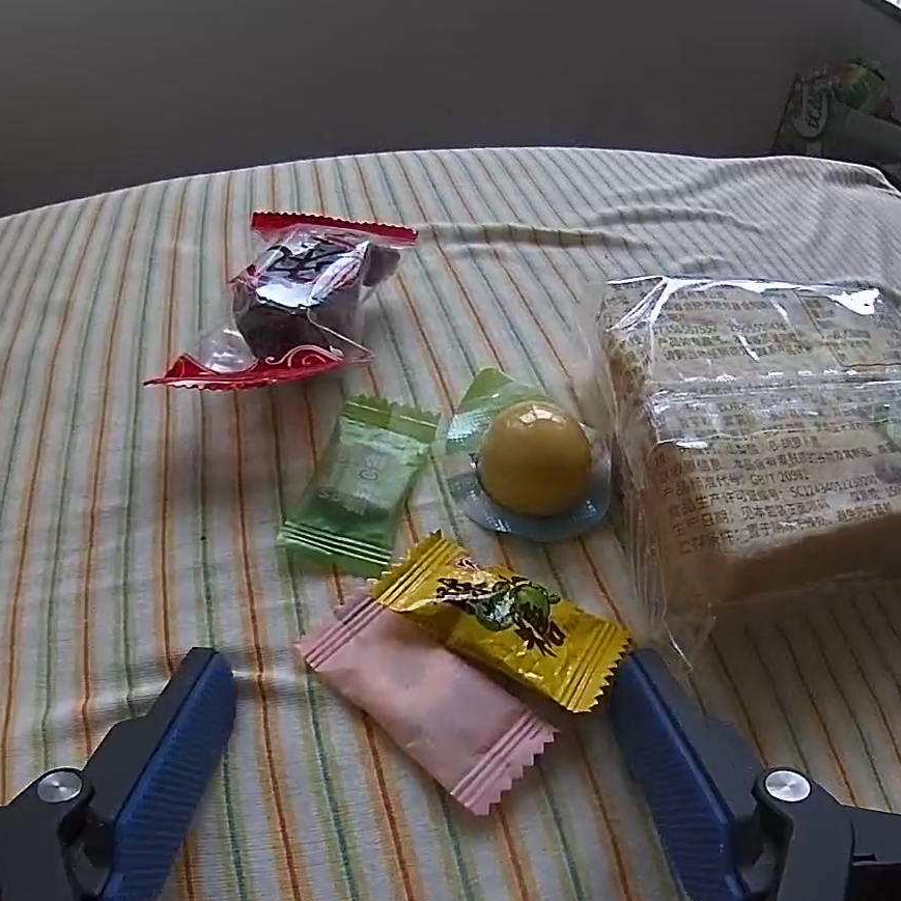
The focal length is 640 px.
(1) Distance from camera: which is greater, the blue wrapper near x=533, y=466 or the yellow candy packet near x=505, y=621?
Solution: The blue wrapper lies farther out.
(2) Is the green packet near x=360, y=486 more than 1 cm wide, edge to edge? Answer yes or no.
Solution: Yes
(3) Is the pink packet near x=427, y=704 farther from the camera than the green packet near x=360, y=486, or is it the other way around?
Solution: The green packet is the more distant one.
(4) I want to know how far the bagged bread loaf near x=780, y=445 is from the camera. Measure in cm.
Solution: It's about 11.7 cm away.
